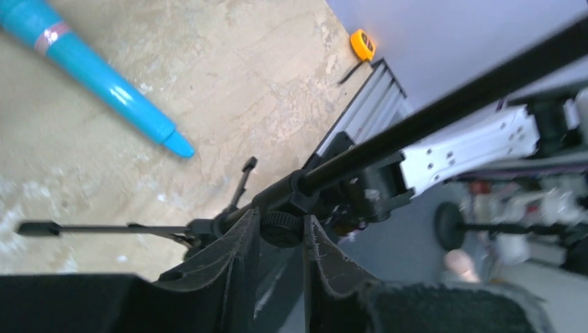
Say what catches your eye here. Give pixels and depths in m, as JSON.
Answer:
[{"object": "stand", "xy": [451, 109], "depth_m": 0.100}, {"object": "table", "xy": [243, 83], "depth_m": 0.427}, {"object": "blue microphone", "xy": [104, 76], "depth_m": 0.300}]

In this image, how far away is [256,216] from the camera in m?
0.136

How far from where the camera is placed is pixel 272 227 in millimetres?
117

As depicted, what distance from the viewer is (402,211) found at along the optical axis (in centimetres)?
58.6

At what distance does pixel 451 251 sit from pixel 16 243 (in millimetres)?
702

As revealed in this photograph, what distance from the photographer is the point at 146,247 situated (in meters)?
0.333

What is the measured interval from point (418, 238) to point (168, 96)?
525 millimetres

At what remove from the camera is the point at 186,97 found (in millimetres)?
378

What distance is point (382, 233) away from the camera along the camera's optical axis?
0.546 meters

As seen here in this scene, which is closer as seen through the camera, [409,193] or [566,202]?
[409,193]

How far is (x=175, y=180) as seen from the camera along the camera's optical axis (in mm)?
359

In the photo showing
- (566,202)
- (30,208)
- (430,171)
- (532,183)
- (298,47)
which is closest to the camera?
(30,208)

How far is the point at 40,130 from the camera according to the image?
29.1cm

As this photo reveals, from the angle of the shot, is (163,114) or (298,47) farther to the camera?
(298,47)

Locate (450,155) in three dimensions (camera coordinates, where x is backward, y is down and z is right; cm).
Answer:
(-36.6, -1.6, 18.7)

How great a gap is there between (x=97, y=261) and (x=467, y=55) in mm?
621

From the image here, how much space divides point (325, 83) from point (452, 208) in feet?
1.333

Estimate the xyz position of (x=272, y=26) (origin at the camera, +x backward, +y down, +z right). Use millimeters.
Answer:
(-467, -224, -42)
